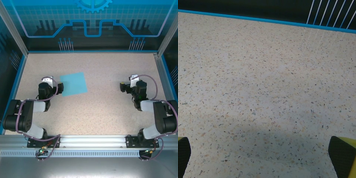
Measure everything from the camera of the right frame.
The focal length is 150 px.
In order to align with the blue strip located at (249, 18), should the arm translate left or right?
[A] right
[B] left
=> [B] left
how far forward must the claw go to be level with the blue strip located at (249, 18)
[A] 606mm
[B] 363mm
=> [B] 363mm
